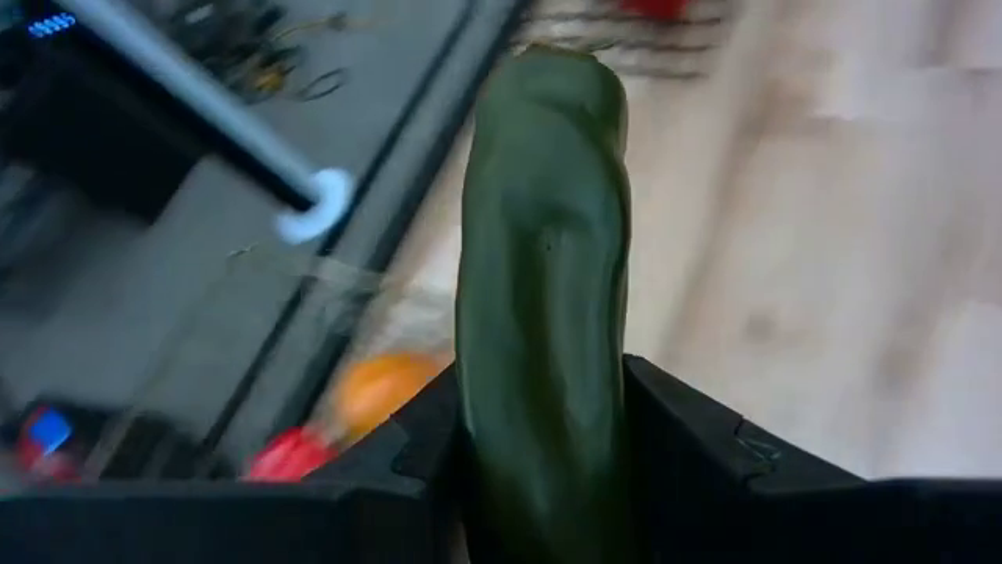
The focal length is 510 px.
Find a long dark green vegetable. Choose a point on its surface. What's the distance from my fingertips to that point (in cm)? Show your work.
Where the fingertips would meet: at (552, 375), depth ≈ 11.0 cm
Long dark green vegetable: at (540, 300), depth ≈ 7.9 cm
Forward = object depth - fingertip depth = 7.9 - 11.0 = -3.1 cm
Right of the fingertips ≈ -0.5 cm
Down from the fingertips ≈ -1.7 cm
Straight-line distance = sqrt(forward^2 + right^2 + down^2) = sqrt((-3.1)^2 + (-0.5)^2 + (-1.7)^2) = 3.6 cm
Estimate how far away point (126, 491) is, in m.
0.035
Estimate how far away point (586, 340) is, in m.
0.078
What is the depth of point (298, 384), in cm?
39.6
